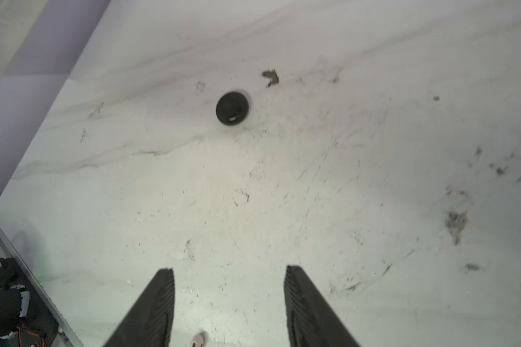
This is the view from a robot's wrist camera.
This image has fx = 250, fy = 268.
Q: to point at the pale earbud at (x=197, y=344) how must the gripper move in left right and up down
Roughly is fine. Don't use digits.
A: Thirty-four millimetres to the left, two hundred twenty-nine millimetres down
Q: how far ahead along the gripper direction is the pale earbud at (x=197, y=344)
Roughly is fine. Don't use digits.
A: Ninety millimetres
